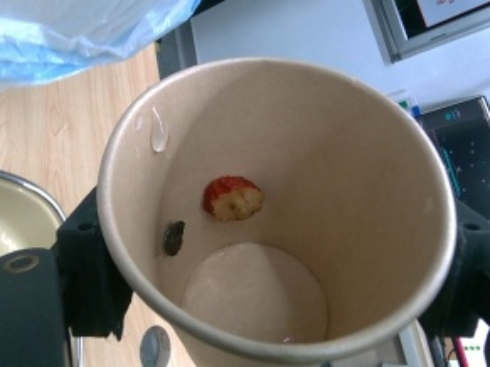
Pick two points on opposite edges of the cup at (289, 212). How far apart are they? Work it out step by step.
Actual size ≈ 6.7 cm
Endpoints: (98, 212), (453, 212)
Apparent size = 453 − 98 = 355 px
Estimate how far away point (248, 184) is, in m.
0.13
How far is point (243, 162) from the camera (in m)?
0.13
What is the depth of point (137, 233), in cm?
8.3
